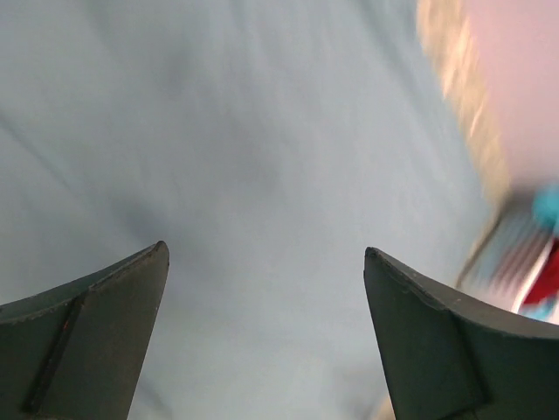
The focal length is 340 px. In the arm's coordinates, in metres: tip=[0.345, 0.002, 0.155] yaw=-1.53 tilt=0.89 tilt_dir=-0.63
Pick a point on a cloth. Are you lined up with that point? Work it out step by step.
Cloth: pixel (276, 137)
Where the gripper would land if lowered vertically: (157, 201)
Gap right in the image ~ 0.109 m
Gap up in the image ~ 0.048 m
Image right, in the arm's axes = (cos(yaw), sin(yaw)) = (cos(-1.53), sin(-1.53)) = (0.041, -0.999)
Image up, in the arm's axes = (-sin(yaw), cos(yaw)) = (0.999, 0.041)
Move = gap right * image right + gap up * image up = 0.109 * (0.041, -0.999) + 0.048 * (0.999, 0.041) = (0.052, -0.107) m
Goal = tip + move = (0.345, 0.002) + (0.052, -0.107) = (0.397, -0.105) m
Distance to move = sqrt(0.052**2 + (-0.107)**2) = 0.119 m
Lined up (within 0.02 m)? 0.119 >= 0.02, so no
